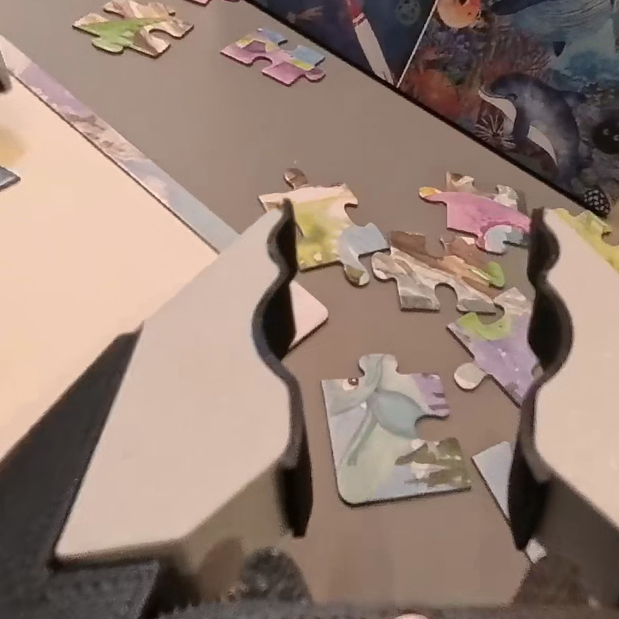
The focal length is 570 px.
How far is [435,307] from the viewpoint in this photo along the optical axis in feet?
0.796

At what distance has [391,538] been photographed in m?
0.184

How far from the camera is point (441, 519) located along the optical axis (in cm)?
18.9

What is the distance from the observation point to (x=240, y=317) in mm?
98

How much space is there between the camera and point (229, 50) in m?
0.338

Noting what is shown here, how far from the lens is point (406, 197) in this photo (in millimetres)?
285

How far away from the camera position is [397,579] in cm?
17.7

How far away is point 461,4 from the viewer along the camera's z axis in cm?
30.2

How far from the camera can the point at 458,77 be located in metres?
0.318
